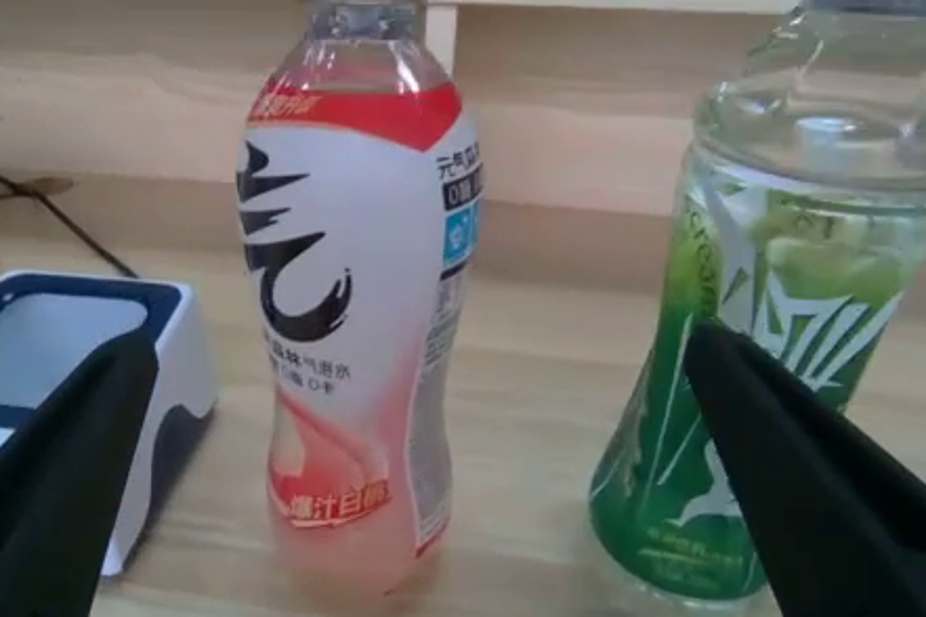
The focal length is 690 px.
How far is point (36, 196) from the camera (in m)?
0.576
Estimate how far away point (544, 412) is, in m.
0.348
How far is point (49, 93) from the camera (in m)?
0.591
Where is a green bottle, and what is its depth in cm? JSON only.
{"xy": [777, 271], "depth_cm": 16.5}
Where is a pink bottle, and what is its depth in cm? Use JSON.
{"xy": [360, 313], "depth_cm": 17.2}
